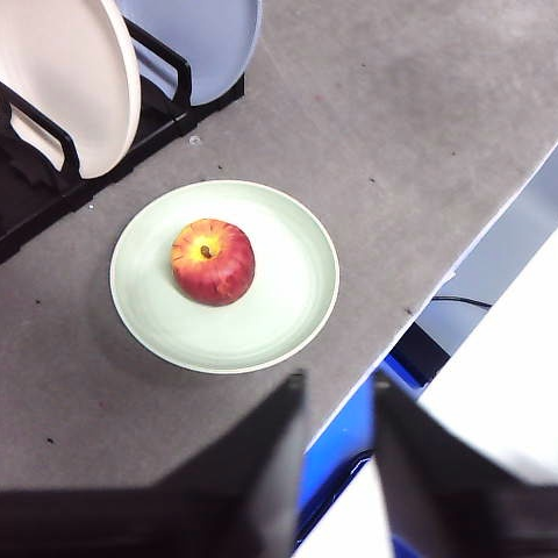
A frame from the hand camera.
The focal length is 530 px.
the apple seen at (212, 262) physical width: 6.7 centimeters
